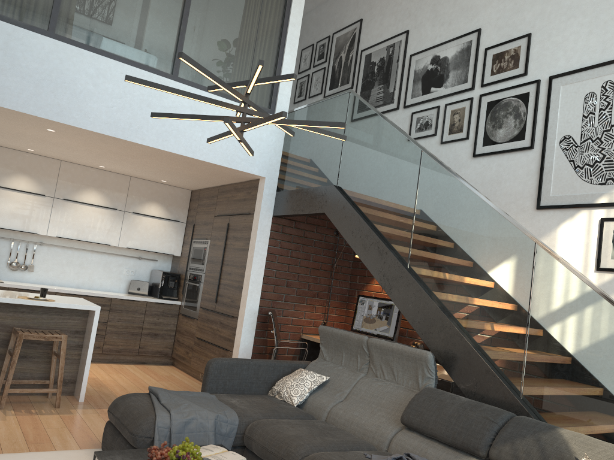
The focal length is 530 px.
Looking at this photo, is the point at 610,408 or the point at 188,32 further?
the point at 188,32

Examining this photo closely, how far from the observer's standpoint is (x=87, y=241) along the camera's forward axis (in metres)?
6.71

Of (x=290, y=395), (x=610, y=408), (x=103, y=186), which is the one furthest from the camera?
(x=103, y=186)

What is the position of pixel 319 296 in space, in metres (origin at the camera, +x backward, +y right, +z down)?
(-6.20, 0.14, 0.77)

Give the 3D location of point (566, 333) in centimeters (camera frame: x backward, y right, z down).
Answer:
(-299, 146, 58)

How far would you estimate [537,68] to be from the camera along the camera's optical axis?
480cm

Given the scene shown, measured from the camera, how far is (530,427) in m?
2.77

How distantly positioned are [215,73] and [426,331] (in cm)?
343

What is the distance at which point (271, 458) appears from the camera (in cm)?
309

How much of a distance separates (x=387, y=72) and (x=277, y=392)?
418 centimetres

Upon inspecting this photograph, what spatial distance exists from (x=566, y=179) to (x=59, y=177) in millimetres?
5622

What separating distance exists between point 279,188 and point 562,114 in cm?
289

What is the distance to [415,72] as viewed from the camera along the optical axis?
611 centimetres

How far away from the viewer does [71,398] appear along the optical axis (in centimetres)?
480

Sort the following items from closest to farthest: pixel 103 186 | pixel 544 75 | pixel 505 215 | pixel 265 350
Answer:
1. pixel 505 215
2. pixel 544 75
3. pixel 265 350
4. pixel 103 186

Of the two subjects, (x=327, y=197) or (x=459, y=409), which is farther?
(x=327, y=197)

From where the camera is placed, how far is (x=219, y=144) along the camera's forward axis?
18.0 ft

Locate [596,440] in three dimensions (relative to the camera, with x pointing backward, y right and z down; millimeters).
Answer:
(-2561, 1396, 1015)

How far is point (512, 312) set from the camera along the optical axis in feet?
10.8

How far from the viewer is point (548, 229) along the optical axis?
4437mm

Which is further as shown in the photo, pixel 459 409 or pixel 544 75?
pixel 544 75

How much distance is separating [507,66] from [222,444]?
4.17 metres

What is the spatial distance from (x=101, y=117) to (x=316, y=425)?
3.30 meters
